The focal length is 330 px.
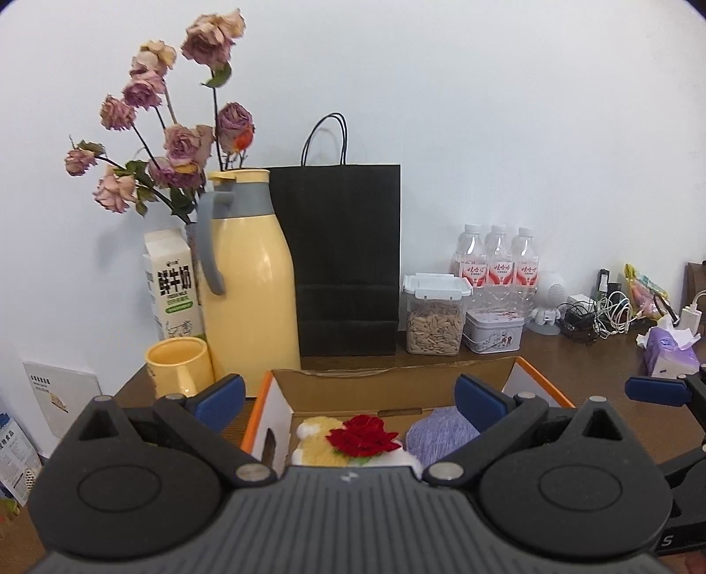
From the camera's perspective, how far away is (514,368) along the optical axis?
40.4cm

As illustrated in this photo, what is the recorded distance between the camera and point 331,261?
0.56 metres

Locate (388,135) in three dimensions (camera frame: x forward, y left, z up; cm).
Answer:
(59.8, -7.4, 31.8)

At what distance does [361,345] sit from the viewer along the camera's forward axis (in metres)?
0.59

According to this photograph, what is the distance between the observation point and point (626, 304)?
0.60 metres

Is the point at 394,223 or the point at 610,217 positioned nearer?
the point at 394,223

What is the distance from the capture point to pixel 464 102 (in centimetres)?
57.7

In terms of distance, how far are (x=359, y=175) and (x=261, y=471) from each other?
510mm

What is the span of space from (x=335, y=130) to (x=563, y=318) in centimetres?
65.9

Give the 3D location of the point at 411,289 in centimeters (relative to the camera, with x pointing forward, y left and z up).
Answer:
(54.8, -10.2, 1.1)

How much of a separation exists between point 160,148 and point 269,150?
0.841ft

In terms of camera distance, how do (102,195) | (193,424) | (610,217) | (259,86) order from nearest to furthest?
1. (193,424)
2. (102,195)
3. (259,86)
4. (610,217)

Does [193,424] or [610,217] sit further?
[610,217]

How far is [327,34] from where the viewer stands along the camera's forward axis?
52.9 centimetres

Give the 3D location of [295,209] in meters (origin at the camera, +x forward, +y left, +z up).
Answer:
(0.538, 0.093, 0.144)

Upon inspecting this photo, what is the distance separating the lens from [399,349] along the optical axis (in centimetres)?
61.2

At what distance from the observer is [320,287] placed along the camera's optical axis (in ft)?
1.85

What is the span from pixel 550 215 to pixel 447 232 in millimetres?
267

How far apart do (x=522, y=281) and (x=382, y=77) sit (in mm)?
513

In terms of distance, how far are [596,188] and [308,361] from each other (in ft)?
2.60

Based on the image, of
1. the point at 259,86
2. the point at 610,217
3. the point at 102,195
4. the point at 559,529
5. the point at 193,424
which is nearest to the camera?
the point at 559,529

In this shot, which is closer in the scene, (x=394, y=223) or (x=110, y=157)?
(x=394, y=223)

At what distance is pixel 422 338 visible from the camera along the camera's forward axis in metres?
0.57
